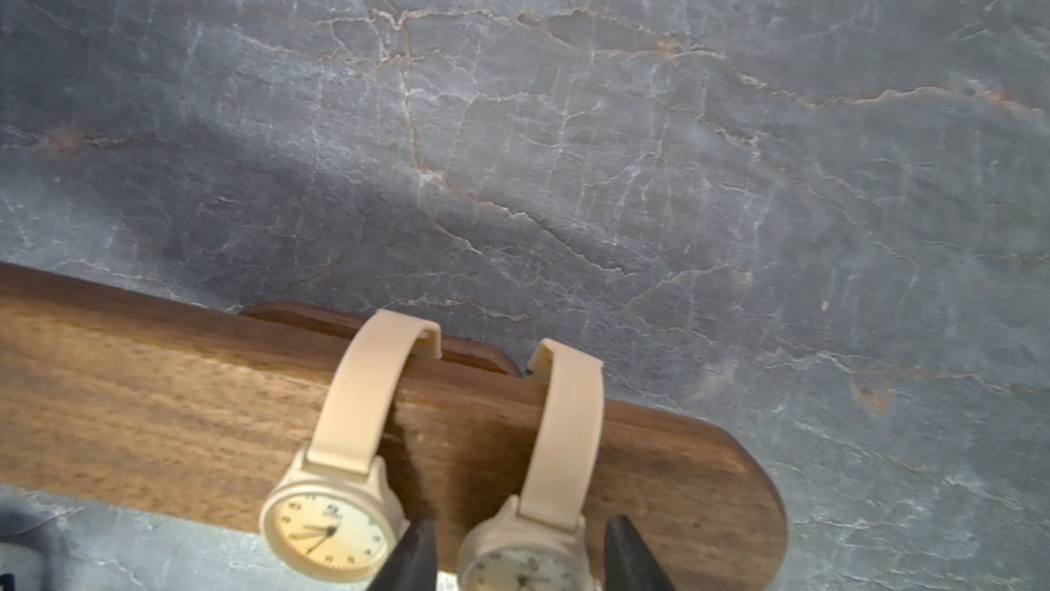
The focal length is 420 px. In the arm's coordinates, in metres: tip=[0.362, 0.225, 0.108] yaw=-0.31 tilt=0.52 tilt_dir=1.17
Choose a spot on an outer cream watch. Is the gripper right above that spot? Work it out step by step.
Outer cream watch: pixel (524, 583)
Going straight down, the gripper lands at: (519, 545)
Error right in the picture: about 0.001 m
Error up in the picture: about -0.010 m
Picture right, in the arm's axes = (cos(yaw), sin(yaw)) = (cos(-0.31), sin(-0.31)) = (0.952, -0.305)
Picture up, in the arm's axes = (-sin(yaw), cos(yaw)) = (0.305, 0.952)
Move = error right * picture right + error up * picture up = 0.001 * (0.952, -0.305) + (-0.010) * (0.305, 0.952) = (-0.002, -0.010) m
New position = tip + move = (0.362, 0.225) + (-0.002, -0.010) = (0.360, 0.215) m
Distance to move = sqrt((-0.002)^2 + (-0.010)^2) = 0.010 m
Lined up (within 0.02 m)? 0.010 < 0.02, so yes
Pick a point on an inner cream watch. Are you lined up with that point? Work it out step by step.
Inner cream watch: pixel (333, 535)
Going straight down, the gripper lands at: (519, 545)
Error right in the picture: about -0.043 m
Error up in the picture: about 0.001 m
Picture right, in the arm's axes = (cos(yaw), sin(yaw)) = (cos(-0.31), sin(-0.31)) = (0.952, -0.305)
Picture up, in the arm's axes = (-sin(yaw), cos(yaw)) = (0.305, 0.952)
Move = error right * picture right + error up * picture up = -0.043 * (0.952, -0.305) + 0.001 * (0.305, 0.952) = (-0.041, 0.014) m
New position = tip + move = (0.362, 0.225) + (-0.041, 0.014) = (0.321, 0.239) m
Distance to move = sqrt((-0.041)^2 + 0.014^2) = 0.043 m
Lined up (within 0.02 m)? 0.043 >= 0.02, so no
